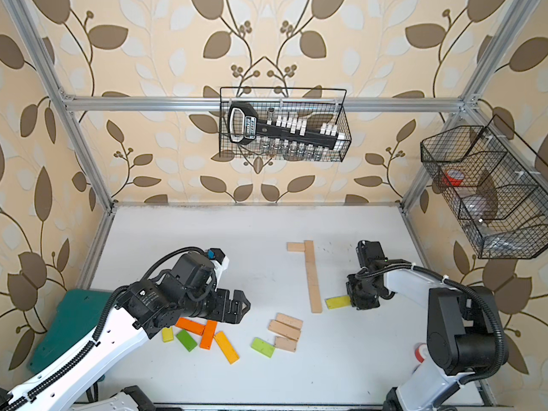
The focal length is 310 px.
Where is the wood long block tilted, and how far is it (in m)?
(310, 258), 1.063 m
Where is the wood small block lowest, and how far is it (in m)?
(282, 343), 0.878 m
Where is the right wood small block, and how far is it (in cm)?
(292, 247), 109.2 cm
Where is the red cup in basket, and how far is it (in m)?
(454, 177), 0.819 m
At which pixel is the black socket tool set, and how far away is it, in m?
(293, 137), 0.859 m
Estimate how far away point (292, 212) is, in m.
1.207
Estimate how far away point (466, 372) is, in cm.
51.1
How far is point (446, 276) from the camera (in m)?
0.546
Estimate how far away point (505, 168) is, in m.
0.764
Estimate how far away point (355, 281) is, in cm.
88.9
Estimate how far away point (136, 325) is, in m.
0.466
